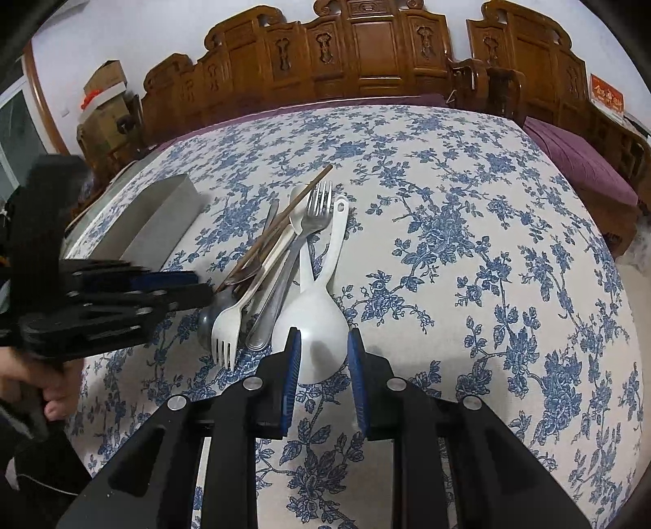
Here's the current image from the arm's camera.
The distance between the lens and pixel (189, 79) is 107.8 cm.
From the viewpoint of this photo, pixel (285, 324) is 16.4 cm away.
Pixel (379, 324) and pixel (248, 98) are 146.4 cm apart.
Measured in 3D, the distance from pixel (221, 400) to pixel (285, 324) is 9.6 cm.
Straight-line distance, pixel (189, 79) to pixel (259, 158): 148.7 cm.
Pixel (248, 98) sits 110.8 cm from the camera.
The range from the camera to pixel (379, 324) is 17.1 cm.
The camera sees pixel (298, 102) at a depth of 106.2 cm.
